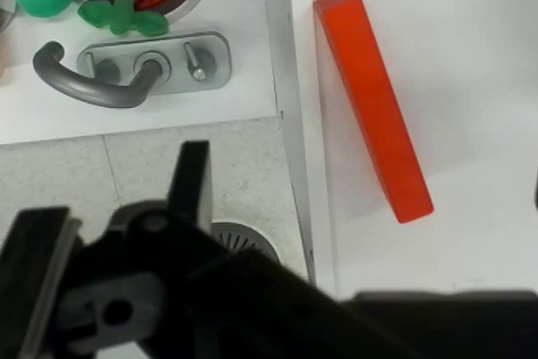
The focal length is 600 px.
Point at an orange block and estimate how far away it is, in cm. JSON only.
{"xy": [340, 8], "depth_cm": 21.8}
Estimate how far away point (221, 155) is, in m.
1.146
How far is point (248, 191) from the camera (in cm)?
116.4
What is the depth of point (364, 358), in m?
0.075
